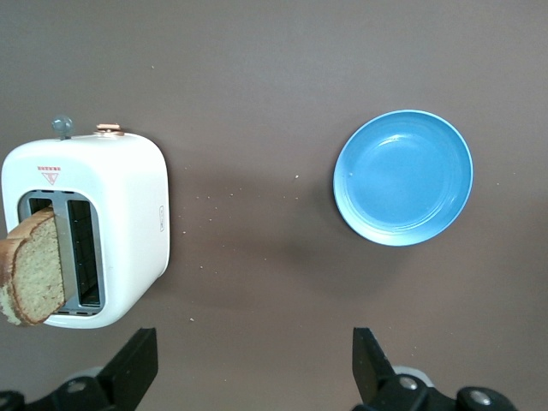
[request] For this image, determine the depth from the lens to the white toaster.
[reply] ~0.383 meters
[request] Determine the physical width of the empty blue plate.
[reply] ~0.197 meters
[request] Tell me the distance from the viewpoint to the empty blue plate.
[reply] ~0.493 meters
